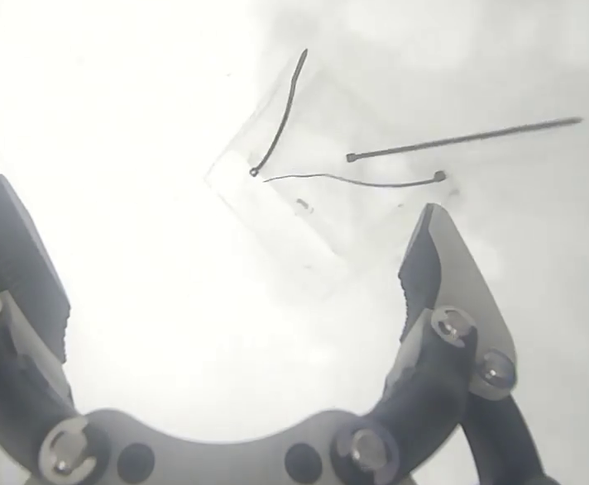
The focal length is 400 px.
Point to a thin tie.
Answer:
[353,181]

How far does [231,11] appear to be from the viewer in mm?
209

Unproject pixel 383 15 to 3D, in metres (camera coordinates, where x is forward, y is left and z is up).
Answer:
(0.182, -0.043, 0.107)

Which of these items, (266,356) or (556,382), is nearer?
(556,382)

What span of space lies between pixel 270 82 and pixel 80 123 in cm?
18.0

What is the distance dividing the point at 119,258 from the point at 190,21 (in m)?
0.214

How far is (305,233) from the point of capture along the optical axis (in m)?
0.251

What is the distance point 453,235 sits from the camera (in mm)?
120

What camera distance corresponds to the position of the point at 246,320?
303 millimetres

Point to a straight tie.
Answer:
[462,140]

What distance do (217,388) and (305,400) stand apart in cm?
8.5

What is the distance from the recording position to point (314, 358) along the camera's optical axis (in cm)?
28.9

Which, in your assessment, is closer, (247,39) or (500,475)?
(500,475)

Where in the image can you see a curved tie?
(284, 117)

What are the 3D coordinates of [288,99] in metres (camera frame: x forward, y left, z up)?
(0.218, 0.003, 0.080)

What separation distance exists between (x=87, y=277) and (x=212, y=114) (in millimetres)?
235

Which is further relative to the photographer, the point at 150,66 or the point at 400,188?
the point at 150,66

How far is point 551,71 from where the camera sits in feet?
0.555

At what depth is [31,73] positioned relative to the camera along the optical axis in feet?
0.970

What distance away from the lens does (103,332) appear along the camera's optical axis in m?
0.398

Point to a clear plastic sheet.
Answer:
(284,240)
